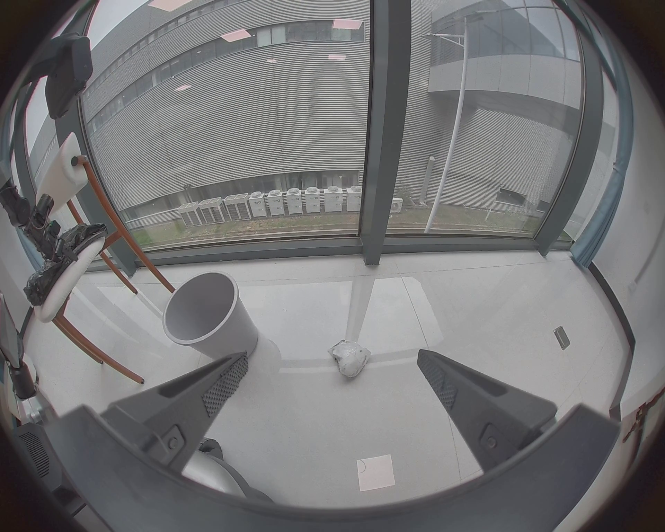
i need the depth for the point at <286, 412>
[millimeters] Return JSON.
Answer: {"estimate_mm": 413}
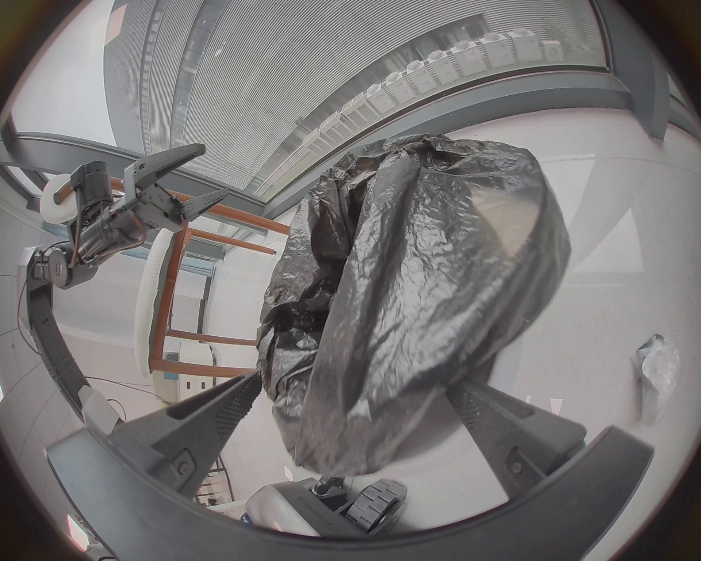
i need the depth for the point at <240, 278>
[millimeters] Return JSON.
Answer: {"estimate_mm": 1221}
